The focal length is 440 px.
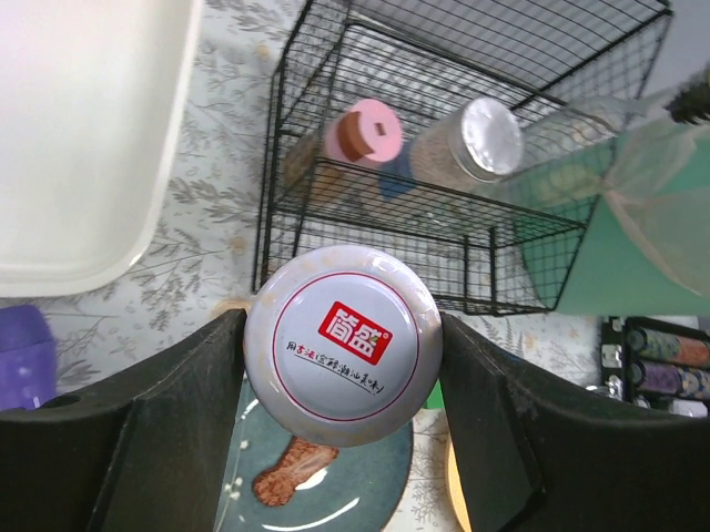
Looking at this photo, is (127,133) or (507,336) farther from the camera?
(507,336)

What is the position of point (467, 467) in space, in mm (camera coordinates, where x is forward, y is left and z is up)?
(110, -31, -50)

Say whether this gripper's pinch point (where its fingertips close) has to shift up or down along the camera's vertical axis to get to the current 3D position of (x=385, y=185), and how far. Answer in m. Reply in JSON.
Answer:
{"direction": "up", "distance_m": 0.086}

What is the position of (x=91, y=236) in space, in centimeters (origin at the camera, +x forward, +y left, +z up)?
(34.9, 20.6, 2.7)

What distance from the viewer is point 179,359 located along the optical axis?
0.10m

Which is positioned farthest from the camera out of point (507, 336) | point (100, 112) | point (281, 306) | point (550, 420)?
point (507, 336)

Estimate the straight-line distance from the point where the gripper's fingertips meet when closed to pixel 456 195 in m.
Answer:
0.21

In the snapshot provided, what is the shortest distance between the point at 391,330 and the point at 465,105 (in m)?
0.22

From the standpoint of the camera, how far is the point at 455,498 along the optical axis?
17.14 inches

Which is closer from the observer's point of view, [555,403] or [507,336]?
[555,403]

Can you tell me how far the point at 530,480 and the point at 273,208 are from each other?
324 millimetres

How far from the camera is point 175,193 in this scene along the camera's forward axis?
0.38 meters

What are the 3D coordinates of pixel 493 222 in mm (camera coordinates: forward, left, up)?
(389, -131, 43)

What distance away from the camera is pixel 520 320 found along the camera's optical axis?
1.737ft

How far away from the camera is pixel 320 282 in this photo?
12.5cm

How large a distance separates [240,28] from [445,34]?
0.797ft

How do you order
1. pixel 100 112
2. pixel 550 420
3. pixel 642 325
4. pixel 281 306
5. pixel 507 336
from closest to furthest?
pixel 550 420 → pixel 281 306 → pixel 100 112 → pixel 507 336 → pixel 642 325

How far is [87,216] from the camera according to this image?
350 mm

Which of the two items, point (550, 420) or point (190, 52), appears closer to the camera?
point (550, 420)

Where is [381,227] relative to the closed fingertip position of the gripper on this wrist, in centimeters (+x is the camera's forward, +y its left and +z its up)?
(30.7, -3.8, 6.2)

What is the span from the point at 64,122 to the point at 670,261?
523 mm

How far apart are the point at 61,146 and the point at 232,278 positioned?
17.3 centimetres

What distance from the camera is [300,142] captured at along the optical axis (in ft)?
1.18

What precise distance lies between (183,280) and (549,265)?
0.41m

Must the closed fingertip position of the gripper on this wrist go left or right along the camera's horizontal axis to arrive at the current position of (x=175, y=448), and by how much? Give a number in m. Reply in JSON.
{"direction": "left", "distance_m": 0.032}

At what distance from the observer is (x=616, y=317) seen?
1.852 feet

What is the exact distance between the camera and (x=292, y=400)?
0.12m
